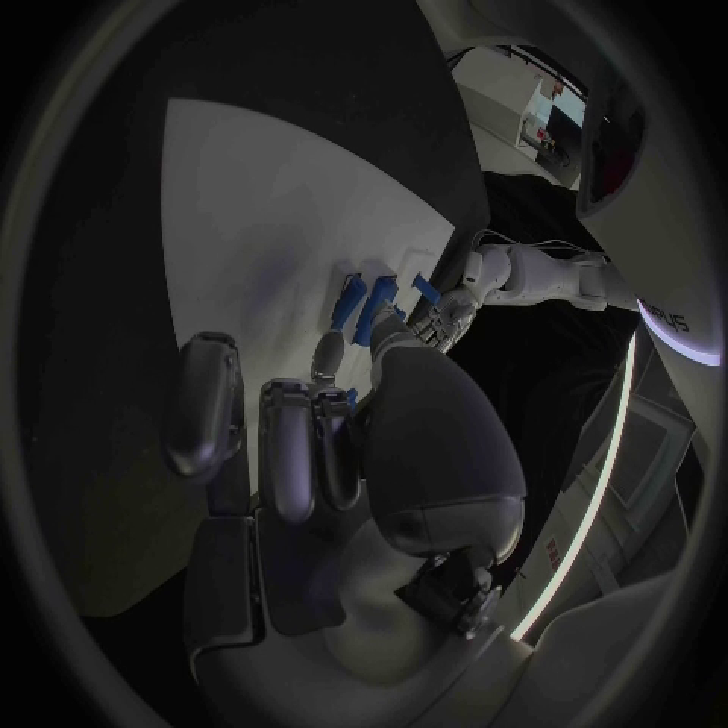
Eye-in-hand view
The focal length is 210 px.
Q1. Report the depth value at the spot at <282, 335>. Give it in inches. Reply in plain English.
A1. Around 5.9 in.

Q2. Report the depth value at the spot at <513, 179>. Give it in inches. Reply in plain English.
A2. Around 33.9 in.

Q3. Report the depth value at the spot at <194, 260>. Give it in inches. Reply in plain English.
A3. Around 2.7 in.

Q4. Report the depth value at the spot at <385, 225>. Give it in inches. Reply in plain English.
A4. Around 6.5 in.

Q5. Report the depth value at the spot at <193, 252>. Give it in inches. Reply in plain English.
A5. Around 2.7 in.

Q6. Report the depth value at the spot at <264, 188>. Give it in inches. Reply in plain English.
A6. Around 3.0 in.

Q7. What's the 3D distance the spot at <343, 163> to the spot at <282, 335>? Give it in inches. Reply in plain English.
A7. Somewhere around 4.2 in.

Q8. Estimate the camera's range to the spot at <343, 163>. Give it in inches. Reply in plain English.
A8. 3.9 in, roughly.

